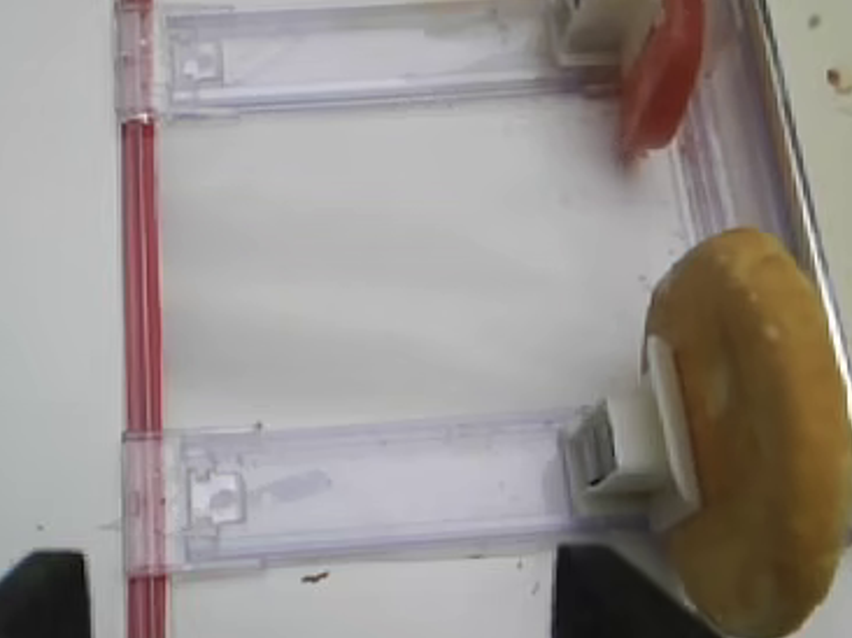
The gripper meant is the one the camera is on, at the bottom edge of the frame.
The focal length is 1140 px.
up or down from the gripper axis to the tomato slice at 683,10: Up
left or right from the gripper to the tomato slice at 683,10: Right
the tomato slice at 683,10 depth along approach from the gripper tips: 206 mm
